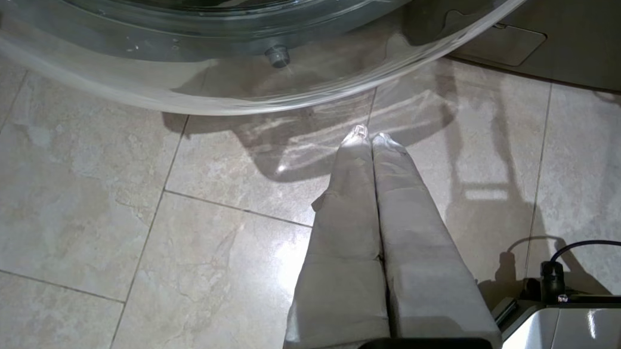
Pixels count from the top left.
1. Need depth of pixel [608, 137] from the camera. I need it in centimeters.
70.2cm
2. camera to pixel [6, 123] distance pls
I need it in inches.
31.1in
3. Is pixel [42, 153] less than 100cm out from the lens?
yes
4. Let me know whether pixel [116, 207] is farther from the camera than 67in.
no
